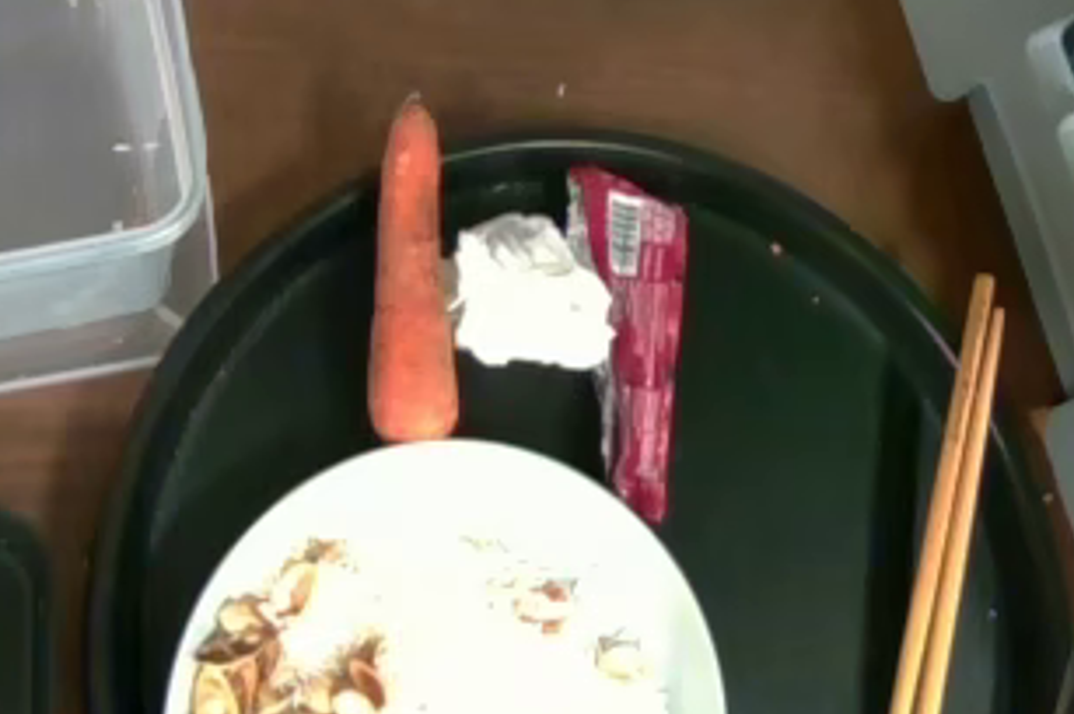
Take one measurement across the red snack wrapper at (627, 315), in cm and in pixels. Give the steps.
Physical size: about 12.6 cm
Edges: (627, 183), (627, 502)
Apparent size = 502 - 183 = 319 px
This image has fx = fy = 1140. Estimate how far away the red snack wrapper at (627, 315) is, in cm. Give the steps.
Distance from the camera = focal length * physical size / apparent size = 1140 * 12.6 / 319 = 45.0 cm
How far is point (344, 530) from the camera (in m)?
0.384
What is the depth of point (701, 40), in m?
0.514
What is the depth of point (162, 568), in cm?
37.3
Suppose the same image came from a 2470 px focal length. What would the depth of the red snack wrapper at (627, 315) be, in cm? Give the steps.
Distance from the camera = focal length * physical size / apparent size = 2470 * 12.6 / 319 = 97.6 cm
